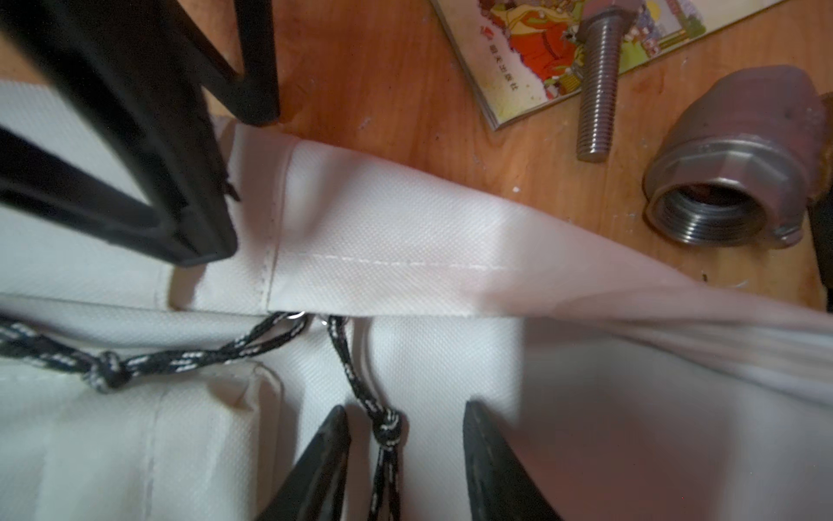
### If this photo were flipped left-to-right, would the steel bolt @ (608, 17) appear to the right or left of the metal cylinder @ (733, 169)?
right

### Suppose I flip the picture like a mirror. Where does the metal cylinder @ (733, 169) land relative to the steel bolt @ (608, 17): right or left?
left

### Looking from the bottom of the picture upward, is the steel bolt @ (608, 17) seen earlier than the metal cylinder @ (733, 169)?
no

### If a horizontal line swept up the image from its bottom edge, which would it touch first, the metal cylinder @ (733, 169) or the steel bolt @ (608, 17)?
the metal cylinder

